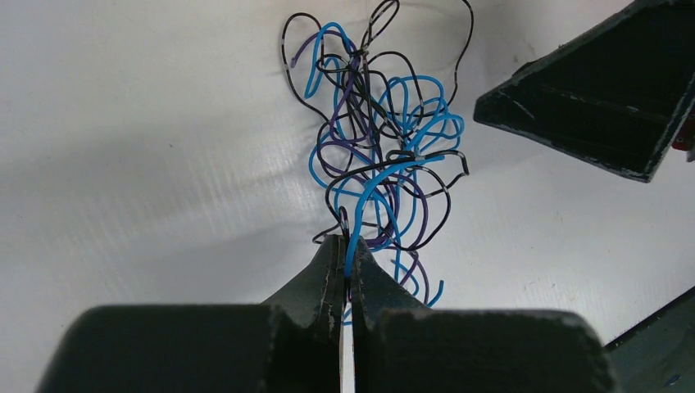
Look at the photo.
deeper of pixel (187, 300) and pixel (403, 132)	pixel (403, 132)
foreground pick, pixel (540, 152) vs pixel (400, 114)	pixel (400, 114)
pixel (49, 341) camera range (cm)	15.6
